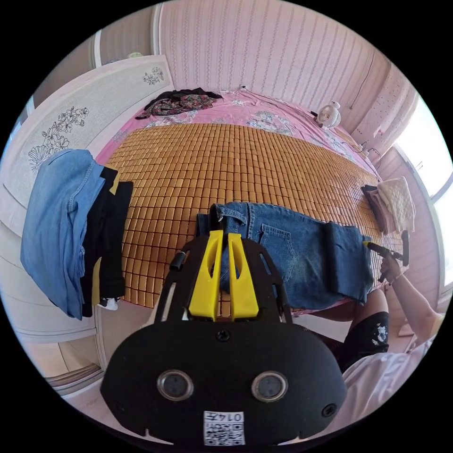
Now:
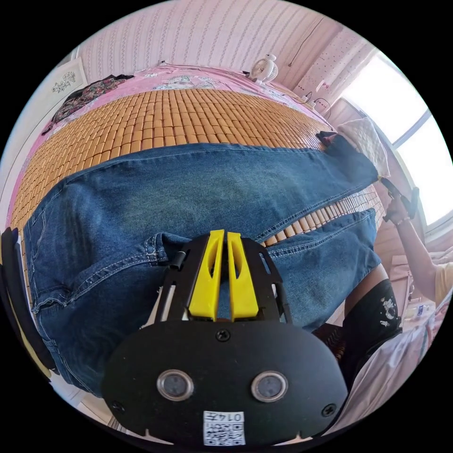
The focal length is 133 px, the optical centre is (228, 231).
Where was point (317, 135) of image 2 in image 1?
[362, 188]
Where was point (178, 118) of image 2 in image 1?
[273, 163]
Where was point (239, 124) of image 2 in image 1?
[308, 176]
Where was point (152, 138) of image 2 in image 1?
[259, 175]
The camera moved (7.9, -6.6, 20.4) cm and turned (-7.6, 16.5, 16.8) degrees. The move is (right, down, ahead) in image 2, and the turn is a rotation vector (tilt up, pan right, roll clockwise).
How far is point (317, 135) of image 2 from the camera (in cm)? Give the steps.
In image 1: (362, 188)
Lens distortion: too large to triangulate
Depth: about 46.2 cm
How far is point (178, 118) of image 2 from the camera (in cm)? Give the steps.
In image 1: (273, 163)
Lens distortion: too large to triangulate
Depth: about 25.3 cm
